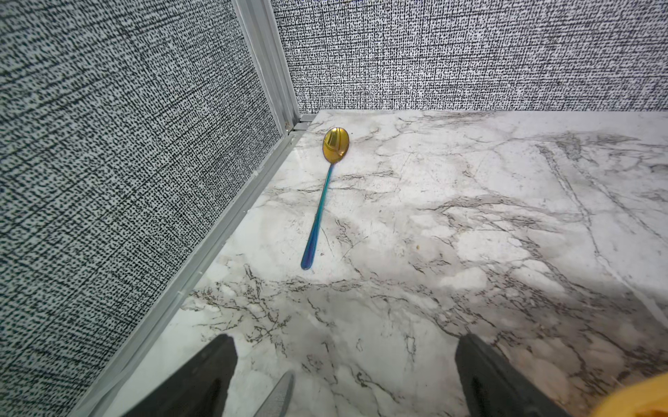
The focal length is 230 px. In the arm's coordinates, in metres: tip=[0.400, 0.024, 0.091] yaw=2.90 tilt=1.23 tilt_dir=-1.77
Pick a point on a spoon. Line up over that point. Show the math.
Spoon: at (337, 141)
Spot straight below the gripper: (355, 384)
Error right in the image ≈ -0.010 m
Error up in the image ≈ 0.260 m
Image right, in the arm's axes = (cos(yaw), sin(yaw)) = (cos(2.90), sin(2.90)) = (-0.971, 0.239)
Image up, in the arm's axes = (-sin(yaw), cos(yaw)) = (-0.239, -0.971)
Move = error right * image right + error up * image up = -0.010 * (-0.971, 0.239) + 0.260 * (-0.239, -0.971) = (-0.052, -0.255) m
Goal = tip + move = (0.400, 0.024) + (-0.052, -0.255) = (0.348, -0.231) m
Distance to move = sqrt((-0.052)^2 + (-0.255)^2) = 0.260 m
Lined up already (within 0.02 m)? 0.260 >= 0.02, so no
